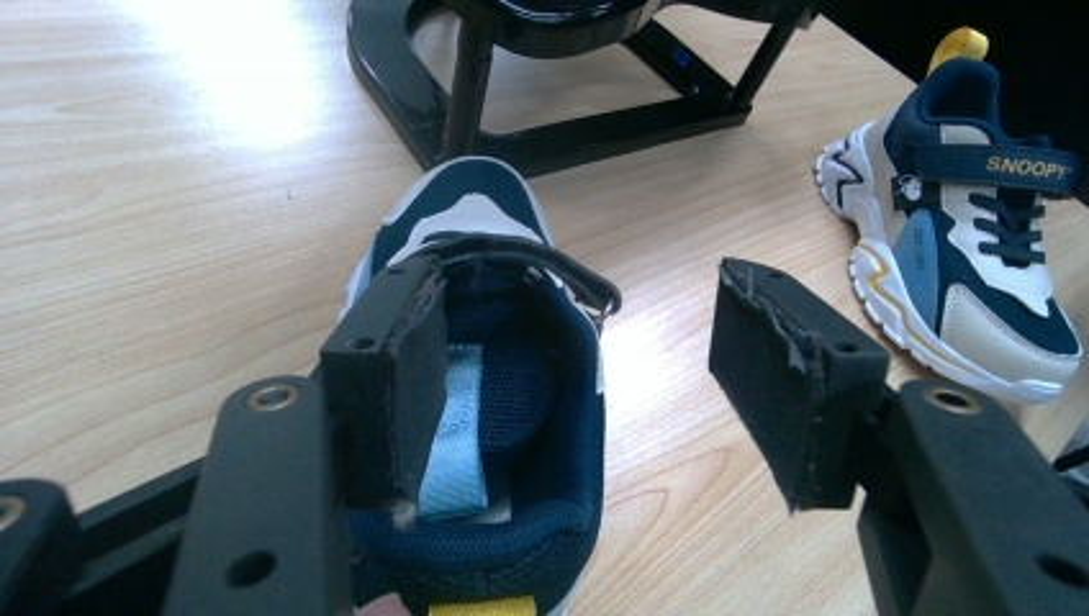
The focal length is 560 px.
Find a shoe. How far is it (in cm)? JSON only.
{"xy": [936, 183], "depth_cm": 31.2}
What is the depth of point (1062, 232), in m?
0.457
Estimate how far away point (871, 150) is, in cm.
36.3
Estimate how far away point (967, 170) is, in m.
0.298
